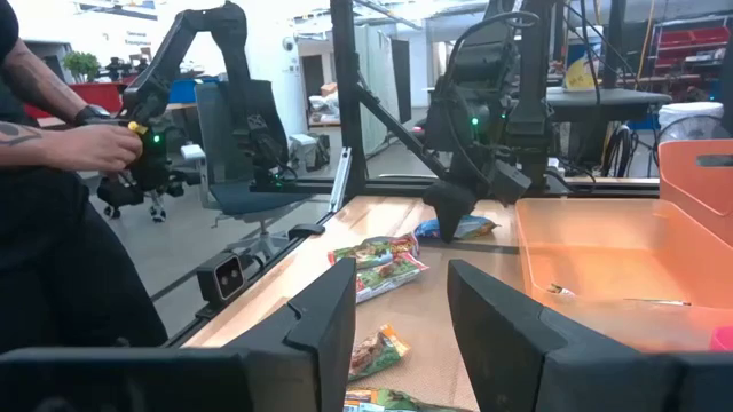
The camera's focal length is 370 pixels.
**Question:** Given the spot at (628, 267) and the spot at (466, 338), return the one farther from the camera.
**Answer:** The spot at (628, 267) is the farther one.

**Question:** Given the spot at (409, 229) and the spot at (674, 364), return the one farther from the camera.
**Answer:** The spot at (409, 229) is the farther one.

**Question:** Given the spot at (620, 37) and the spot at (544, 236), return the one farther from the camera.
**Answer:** The spot at (620, 37) is the farther one.

